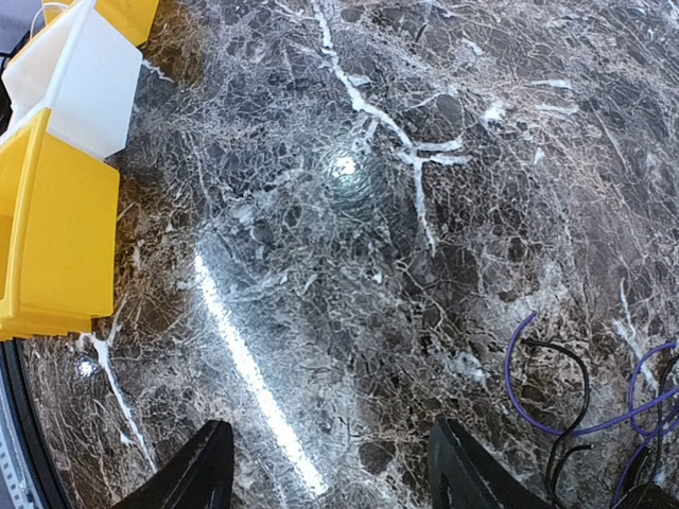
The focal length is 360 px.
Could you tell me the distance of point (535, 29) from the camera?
16.0 centimetres

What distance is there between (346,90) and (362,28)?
0.167 ft

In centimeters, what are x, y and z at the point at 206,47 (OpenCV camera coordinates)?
(-9.2, -15.6, 23.1)

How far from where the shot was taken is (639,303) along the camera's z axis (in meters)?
0.119

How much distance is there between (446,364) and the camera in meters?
0.141

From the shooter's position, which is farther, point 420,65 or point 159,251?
point 159,251

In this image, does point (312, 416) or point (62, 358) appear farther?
point (62, 358)

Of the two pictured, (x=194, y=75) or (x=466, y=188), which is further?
(x=194, y=75)

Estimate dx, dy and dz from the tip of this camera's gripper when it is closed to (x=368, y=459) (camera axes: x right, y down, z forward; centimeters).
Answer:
(1.7, 3.7, 4.7)

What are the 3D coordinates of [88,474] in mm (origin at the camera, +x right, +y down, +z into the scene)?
(-168, 153, 183)

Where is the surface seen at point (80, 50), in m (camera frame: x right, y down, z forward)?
(-0.169, -0.139, 0.179)

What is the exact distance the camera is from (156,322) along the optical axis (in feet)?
0.618

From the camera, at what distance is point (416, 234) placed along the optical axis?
15.7 centimetres

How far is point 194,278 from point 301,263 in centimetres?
6.2

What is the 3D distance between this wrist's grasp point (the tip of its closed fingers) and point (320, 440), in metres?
0.064

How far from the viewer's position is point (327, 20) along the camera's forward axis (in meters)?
0.202

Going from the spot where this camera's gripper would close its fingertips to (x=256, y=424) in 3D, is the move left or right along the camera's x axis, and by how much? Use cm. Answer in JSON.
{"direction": "left", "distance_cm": 3.5}

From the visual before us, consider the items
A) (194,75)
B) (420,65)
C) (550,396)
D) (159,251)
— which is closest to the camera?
(550,396)

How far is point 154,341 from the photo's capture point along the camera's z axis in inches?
7.34

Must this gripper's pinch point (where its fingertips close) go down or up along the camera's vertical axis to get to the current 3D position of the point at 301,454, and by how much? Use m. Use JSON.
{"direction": "down", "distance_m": 0.039}

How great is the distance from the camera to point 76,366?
203 millimetres

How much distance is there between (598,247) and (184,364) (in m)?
0.211

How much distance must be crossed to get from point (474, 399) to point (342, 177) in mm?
118

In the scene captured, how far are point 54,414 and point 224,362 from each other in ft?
0.570

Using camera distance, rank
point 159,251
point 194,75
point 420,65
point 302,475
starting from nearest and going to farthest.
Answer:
point 302,475 < point 420,65 < point 159,251 < point 194,75

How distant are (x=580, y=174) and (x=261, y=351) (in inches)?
6.81

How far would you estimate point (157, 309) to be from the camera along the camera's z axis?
0.623 ft
